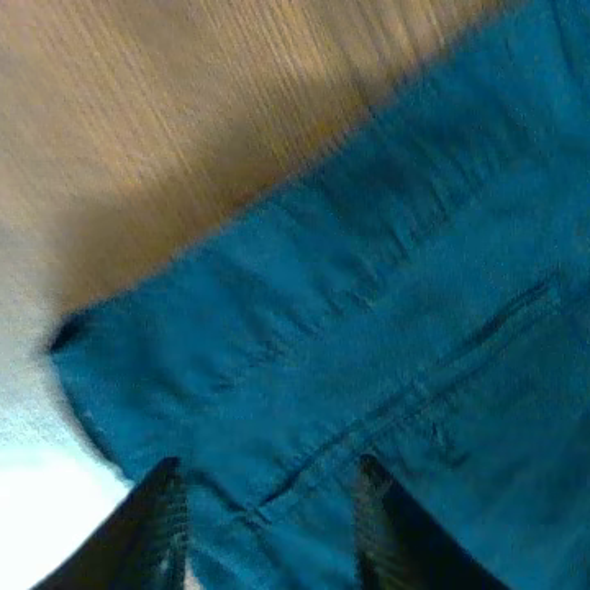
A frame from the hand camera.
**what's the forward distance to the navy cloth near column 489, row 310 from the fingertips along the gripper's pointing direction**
10.8 centimeters

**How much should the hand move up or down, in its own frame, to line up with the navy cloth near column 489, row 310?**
Down 2.2 centimeters

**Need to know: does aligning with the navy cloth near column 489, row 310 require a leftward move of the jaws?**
No

